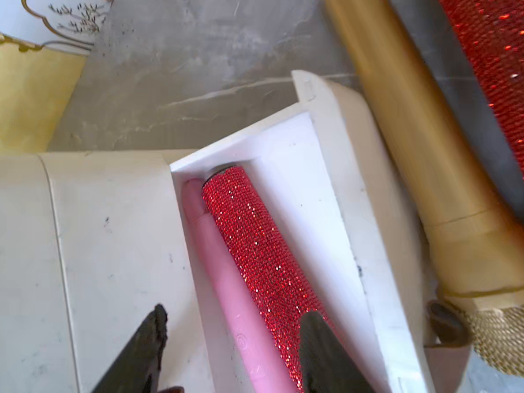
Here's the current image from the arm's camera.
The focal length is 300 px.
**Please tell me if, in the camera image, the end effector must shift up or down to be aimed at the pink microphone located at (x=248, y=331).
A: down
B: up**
A

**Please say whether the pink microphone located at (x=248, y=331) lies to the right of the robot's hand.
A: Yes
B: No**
A

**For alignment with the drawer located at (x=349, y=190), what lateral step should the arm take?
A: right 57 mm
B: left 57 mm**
A

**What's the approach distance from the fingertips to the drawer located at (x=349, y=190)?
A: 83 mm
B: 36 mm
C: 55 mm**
C

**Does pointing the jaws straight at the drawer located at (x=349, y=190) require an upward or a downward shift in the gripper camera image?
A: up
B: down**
A

